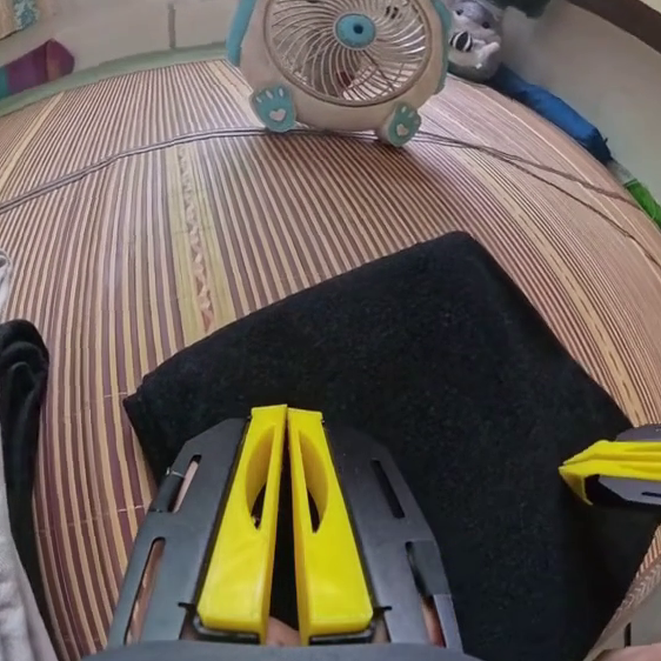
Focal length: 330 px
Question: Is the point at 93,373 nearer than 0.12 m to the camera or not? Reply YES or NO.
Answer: NO.

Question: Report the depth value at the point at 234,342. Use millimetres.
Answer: Approximately 225 mm.

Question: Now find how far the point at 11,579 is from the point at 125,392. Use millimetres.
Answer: Approximately 155 mm.

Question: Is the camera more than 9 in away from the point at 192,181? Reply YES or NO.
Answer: YES.

